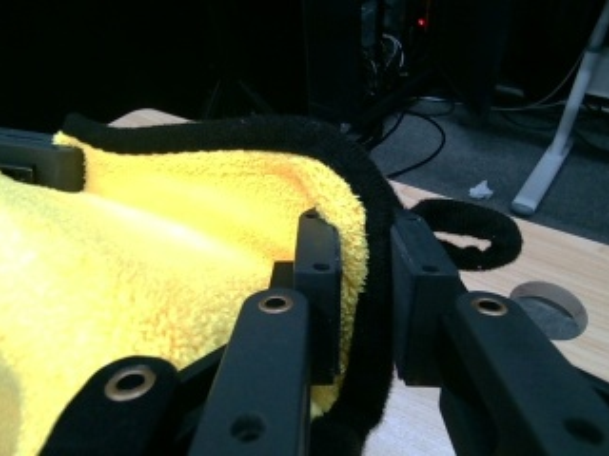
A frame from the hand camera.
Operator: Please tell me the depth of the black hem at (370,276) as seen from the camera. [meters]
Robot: 0.09 m
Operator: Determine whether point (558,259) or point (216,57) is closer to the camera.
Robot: point (558,259)
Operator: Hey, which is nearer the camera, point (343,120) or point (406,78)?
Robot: point (343,120)
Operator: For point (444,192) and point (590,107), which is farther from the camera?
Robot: point (590,107)
